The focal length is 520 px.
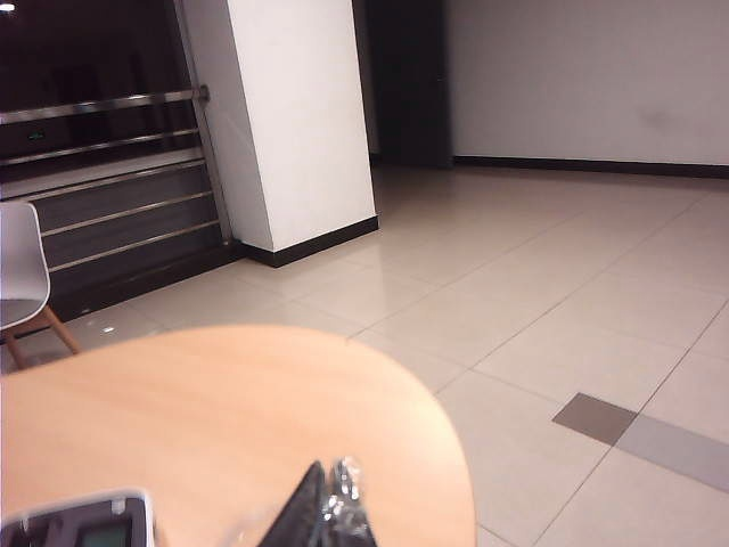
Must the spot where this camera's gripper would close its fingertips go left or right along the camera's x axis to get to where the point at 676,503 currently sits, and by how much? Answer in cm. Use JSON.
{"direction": "right", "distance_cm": 78.7}

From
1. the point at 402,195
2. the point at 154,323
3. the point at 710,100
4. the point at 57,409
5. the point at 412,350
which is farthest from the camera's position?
the point at 402,195

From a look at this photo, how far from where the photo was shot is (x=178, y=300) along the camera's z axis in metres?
2.951

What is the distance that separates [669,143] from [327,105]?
269.4 centimetres

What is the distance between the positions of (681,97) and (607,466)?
3.458m

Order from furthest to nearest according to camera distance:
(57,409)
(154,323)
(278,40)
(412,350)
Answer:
1. (278,40)
2. (154,323)
3. (412,350)
4. (57,409)

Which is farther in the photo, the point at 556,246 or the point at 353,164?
the point at 353,164

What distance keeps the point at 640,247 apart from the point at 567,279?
59.8cm

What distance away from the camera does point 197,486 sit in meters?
0.555

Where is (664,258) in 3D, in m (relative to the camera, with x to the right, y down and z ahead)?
(1.533, -0.072, 2.721)

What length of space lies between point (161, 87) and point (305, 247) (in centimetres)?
128.5

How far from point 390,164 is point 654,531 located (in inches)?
196.68

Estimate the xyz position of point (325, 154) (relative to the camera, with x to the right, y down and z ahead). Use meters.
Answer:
(-0.297, -0.760, 3.349)

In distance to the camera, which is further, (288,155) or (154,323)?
(288,155)

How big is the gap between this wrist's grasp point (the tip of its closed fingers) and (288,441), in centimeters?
53.9

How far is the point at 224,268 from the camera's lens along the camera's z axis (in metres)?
3.354

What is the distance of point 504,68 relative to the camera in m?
4.743

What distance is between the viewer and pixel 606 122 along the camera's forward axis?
14.109 feet

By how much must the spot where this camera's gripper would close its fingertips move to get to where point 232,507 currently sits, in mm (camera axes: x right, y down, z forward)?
(-130, 199, 426)

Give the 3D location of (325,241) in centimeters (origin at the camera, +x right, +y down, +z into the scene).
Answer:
(-30.8, -20.7, 347.4)

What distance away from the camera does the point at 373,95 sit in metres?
5.655

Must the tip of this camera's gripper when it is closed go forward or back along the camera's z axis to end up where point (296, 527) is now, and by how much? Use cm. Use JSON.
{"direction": "back", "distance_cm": 1.8}

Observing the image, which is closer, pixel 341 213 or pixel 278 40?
pixel 278 40

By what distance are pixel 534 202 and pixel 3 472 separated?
3782 millimetres

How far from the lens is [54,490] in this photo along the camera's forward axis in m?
0.573

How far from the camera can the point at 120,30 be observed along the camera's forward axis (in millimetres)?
2917

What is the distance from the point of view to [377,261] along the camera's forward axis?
315.0 cm
